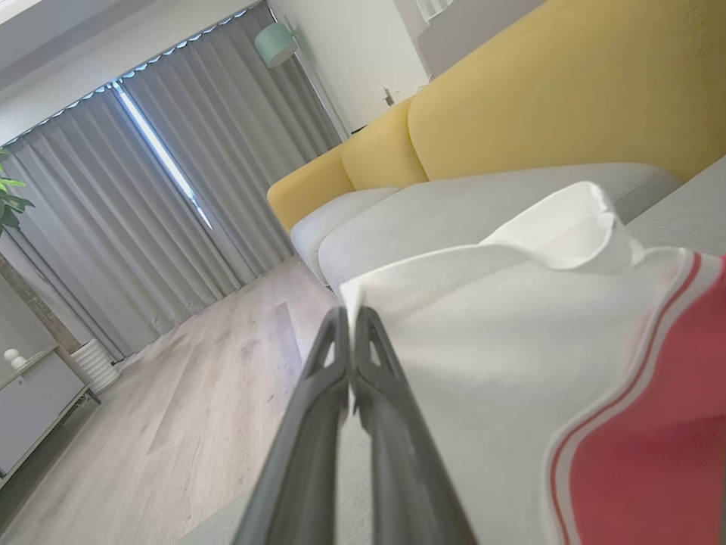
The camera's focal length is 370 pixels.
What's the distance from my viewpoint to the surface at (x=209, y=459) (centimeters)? 114.2 centimeters
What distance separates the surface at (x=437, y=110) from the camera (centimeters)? 130.5 centimeters
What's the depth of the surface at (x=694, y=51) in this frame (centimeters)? 57.4 centimeters
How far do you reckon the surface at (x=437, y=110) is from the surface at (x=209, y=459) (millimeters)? 1397 millimeters
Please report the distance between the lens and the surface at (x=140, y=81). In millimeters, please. 3074 millimeters
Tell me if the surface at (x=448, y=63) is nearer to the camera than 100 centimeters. no
